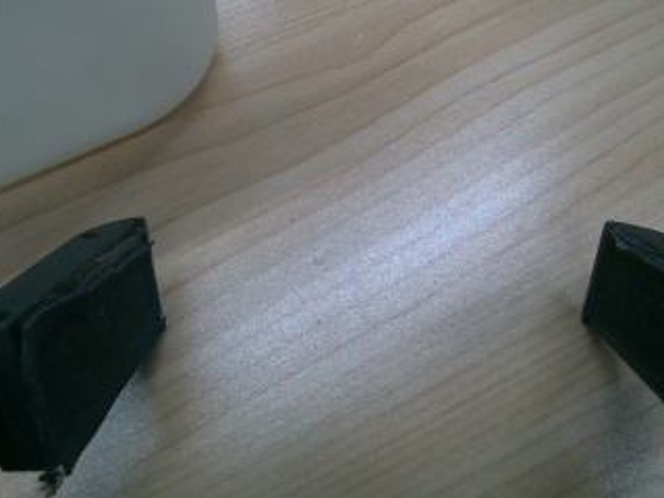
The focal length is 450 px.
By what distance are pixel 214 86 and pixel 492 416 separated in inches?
4.17

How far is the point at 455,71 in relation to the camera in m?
0.124

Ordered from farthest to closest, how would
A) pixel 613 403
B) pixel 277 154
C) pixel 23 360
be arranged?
pixel 277 154 → pixel 613 403 → pixel 23 360

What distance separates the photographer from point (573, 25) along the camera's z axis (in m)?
0.131

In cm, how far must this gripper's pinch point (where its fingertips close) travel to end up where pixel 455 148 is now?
3.4

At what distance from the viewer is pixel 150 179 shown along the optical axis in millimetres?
111

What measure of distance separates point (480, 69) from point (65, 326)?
0.117m

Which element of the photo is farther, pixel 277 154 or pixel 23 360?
pixel 277 154

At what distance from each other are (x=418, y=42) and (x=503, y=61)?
2.5 centimetres

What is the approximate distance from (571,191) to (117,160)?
0.371 feet

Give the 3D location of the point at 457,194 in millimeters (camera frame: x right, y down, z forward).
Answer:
(31, -13, 110)

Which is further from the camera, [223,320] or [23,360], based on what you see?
[223,320]

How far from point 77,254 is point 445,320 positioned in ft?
0.235

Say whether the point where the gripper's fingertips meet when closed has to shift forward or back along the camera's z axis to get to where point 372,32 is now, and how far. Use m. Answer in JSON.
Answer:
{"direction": "forward", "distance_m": 0.019}

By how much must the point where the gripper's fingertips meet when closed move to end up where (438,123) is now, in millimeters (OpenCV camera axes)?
(16, -35, 6)

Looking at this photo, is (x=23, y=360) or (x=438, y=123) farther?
(x=438, y=123)

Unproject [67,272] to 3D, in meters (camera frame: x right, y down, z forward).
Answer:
(-0.039, 0.003, 0.066)

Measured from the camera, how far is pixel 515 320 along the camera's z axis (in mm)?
98

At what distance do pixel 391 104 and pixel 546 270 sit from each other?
0.189ft

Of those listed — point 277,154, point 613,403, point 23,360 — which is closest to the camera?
point 23,360

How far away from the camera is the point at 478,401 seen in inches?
3.64

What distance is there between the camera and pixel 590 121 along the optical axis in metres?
0.118

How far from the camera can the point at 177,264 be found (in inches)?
4.06

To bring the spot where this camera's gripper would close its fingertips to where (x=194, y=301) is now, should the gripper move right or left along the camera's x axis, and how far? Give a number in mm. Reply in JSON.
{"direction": "left", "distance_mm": 43}

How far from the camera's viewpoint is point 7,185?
0.110 meters

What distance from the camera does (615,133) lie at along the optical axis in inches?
4.58

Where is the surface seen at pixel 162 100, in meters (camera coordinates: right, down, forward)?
(-0.041, -0.036, 0.110)
